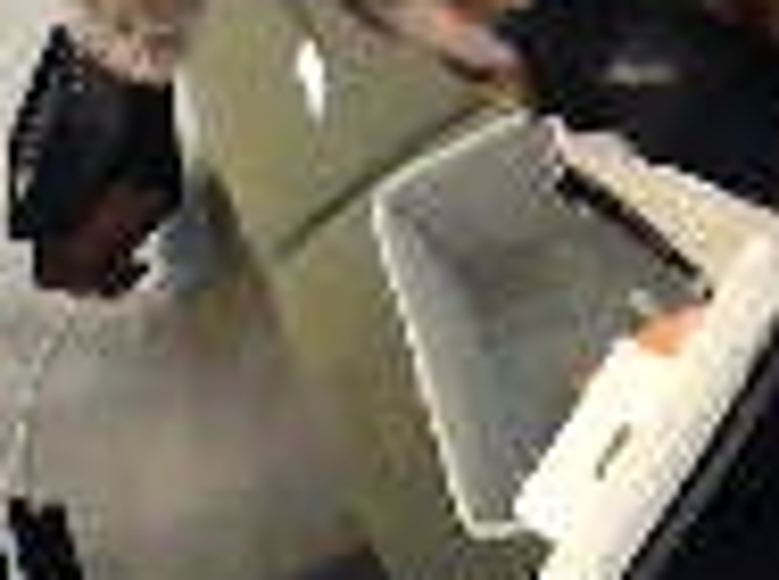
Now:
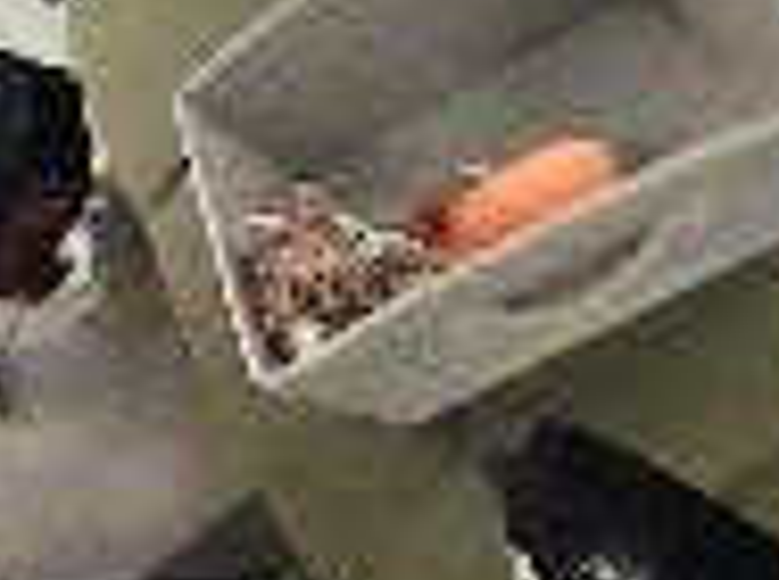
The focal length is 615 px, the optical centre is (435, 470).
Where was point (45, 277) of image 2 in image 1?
[119, 274]
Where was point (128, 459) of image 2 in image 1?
[193, 470]
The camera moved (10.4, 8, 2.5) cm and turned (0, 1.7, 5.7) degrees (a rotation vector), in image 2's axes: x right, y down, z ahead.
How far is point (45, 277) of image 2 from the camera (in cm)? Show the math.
Same point in image 1: (119, 274)
Lens distortion: too large to triangulate
Depth by eye ≈ 117.4 cm
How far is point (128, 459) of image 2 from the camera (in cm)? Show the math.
Same point in image 1: (193, 470)
Lens distortion: too large to triangulate
Depth by eye ≈ 127.3 cm
